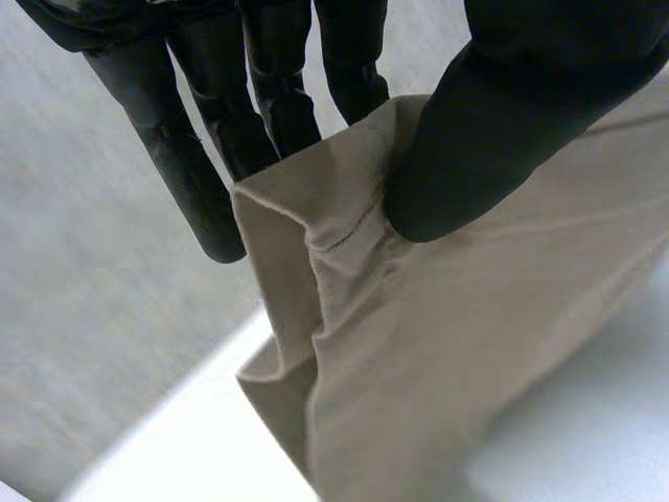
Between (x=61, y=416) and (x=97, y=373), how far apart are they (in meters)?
0.080

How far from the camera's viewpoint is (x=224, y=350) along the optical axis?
736mm

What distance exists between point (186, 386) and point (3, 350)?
27.0cm

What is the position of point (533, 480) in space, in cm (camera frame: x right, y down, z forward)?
(15.6, 17.8, 31.9)

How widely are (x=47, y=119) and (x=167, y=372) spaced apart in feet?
1.439

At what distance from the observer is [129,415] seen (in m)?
0.676

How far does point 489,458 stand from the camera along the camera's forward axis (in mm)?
347

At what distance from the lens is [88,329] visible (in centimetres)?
64.5

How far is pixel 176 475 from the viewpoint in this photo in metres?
0.507

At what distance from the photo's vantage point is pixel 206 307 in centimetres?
72.2

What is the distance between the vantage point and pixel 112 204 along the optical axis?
65.1 centimetres

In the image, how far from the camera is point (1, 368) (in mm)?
600

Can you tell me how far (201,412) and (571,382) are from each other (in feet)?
1.577

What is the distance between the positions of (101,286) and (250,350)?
25.8 centimetres

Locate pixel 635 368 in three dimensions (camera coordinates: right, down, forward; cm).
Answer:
(26.1, 10.0, 35.5)

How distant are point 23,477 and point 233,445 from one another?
389 millimetres

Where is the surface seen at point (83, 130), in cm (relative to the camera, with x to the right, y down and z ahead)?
(-38.9, -19.2, 62.8)

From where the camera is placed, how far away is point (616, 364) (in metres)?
0.365

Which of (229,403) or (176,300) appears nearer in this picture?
(229,403)
